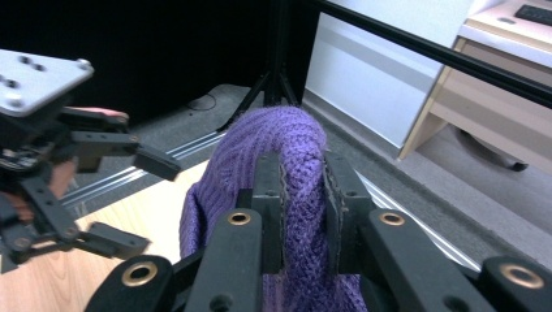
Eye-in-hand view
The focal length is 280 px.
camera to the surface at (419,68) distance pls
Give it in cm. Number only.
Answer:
123.9
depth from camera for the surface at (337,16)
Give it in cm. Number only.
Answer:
109.1
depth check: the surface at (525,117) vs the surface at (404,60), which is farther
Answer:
surface at (404,60)
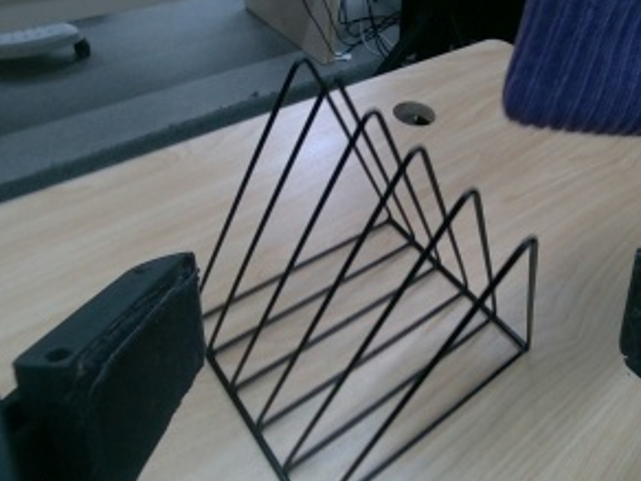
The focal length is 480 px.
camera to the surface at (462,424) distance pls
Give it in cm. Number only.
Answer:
30.1
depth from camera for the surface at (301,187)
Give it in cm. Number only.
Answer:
44.7
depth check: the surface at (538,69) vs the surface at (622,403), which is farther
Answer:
surface at (622,403)
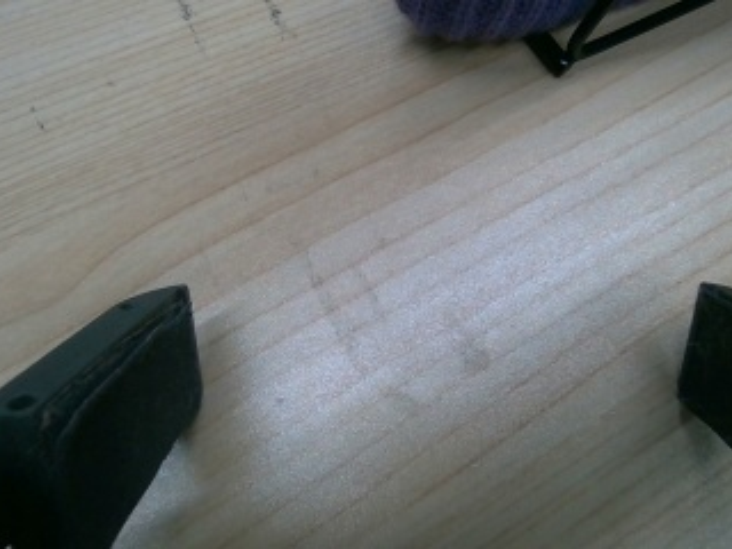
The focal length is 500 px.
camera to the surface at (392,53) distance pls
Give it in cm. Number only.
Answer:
12.7
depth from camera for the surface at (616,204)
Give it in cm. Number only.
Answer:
11.0
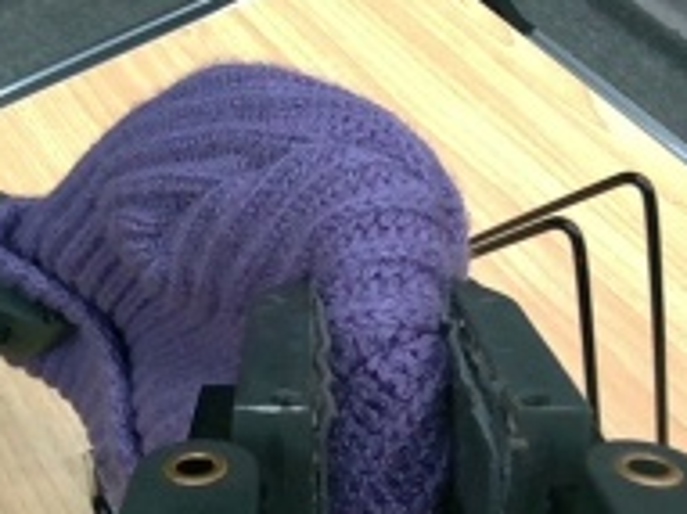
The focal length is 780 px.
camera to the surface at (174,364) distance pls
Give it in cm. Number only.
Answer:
17.2
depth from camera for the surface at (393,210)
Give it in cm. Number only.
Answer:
11.5
